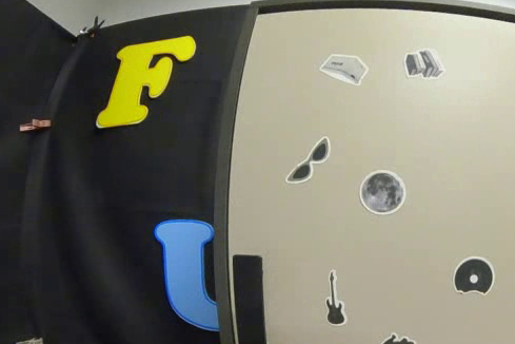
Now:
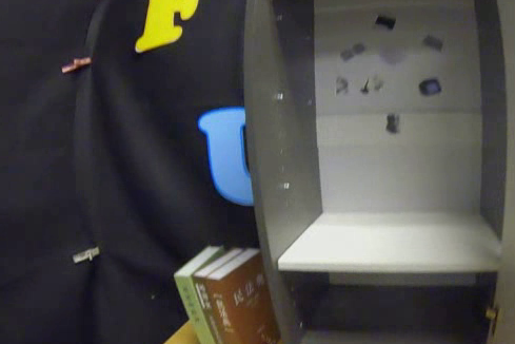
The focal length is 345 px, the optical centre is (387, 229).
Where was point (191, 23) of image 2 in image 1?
[158, 103]
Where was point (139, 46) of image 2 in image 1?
[100, 121]
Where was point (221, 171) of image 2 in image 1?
[179, 290]
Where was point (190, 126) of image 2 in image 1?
[145, 232]
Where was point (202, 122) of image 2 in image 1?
[159, 231]
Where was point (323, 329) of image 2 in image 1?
out of view
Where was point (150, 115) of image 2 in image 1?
[104, 205]
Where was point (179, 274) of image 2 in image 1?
out of view
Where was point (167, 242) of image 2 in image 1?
out of view
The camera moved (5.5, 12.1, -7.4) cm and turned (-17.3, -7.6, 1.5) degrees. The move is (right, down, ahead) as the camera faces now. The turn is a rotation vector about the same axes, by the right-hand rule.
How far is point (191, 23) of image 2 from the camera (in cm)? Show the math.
Match in image 1: (158, 103)
Lens distortion: too large to triangulate
Estimated depth ≈ 70.6 cm
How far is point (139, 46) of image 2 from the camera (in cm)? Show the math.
Match in image 1: (100, 121)
Lens distortion: too large to triangulate
Estimated depth ≈ 70.0 cm
